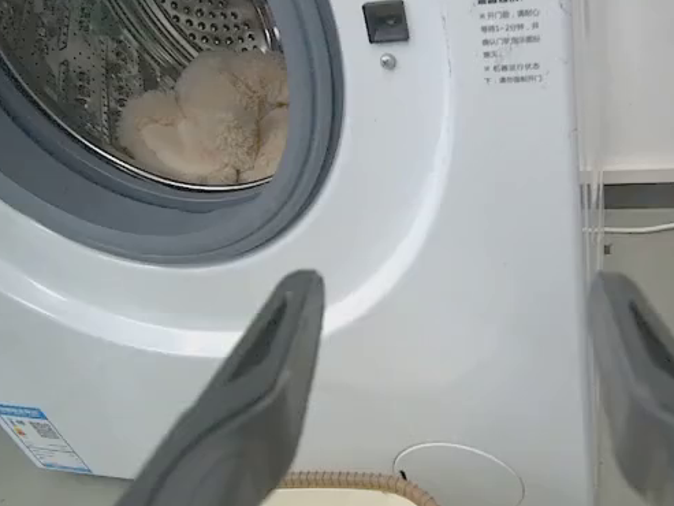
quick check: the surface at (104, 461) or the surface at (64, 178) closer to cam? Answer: the surface at (64, 178)
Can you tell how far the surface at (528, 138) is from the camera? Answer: roughly 0.345 meters
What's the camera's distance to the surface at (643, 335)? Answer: roughly 0.091 meters
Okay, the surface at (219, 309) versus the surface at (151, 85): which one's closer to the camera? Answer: the surface at (219, 309)
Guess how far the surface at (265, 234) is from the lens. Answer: roughly 0.479 meters
